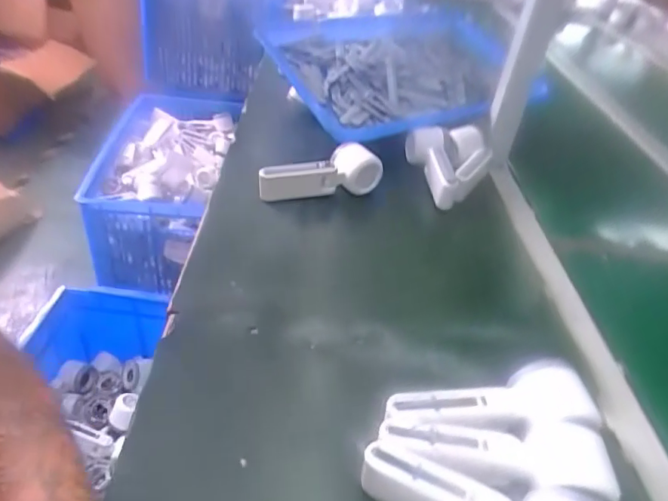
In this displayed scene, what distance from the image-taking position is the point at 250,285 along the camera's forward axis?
1.685ft

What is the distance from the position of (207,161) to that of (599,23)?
1.399 metres

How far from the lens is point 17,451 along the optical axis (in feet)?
0.940

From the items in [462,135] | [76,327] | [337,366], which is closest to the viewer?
[337,366]

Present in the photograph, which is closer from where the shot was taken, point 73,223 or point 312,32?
point 312,32

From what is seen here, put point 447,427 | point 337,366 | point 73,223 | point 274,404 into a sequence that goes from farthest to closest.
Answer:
point 73,223 → point 337,366 → point 274,404 → point 447,427

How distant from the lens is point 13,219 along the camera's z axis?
1385 mm

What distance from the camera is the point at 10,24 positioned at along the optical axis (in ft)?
5.037

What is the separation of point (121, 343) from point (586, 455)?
0.904 meters

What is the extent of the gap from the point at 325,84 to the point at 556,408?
530 millimetres

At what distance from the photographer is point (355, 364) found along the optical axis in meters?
0.472

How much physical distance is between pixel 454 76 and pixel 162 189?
2.464 feet

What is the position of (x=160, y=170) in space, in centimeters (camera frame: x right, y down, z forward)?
(-42.1, -19.3, 120.2)

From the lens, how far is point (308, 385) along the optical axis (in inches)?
17.47

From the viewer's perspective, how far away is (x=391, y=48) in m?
0.738

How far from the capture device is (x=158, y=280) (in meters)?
1.201

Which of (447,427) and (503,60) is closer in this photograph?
(447,427)

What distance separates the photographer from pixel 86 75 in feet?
5.135

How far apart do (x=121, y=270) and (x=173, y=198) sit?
223 millimetres

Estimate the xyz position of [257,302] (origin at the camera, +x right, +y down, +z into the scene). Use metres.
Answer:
(-0.078, 0.052, 0.504)

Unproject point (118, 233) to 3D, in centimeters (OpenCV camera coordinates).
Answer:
(-48.8, -3.8, 112.0)

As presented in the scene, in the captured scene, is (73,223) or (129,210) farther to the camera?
(73,223)

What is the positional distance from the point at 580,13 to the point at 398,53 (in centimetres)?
123.4
